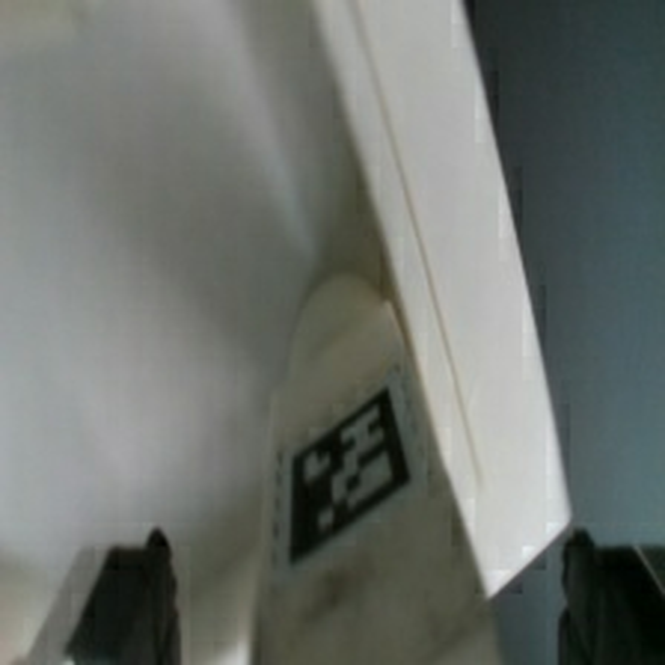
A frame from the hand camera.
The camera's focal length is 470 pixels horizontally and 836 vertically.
point 342,179 depth: 0.132 m
camera distance difference point 526,191 vs point 470,363: 0.024 m
distance from point 155,93 to point 161,247: 0.023 m
point 54,411 depth from viewpoint: 0.137 m
est. distance point 54,411 to point 526,191: 0.144 m
point 155,93 z-depth: 0.123 m
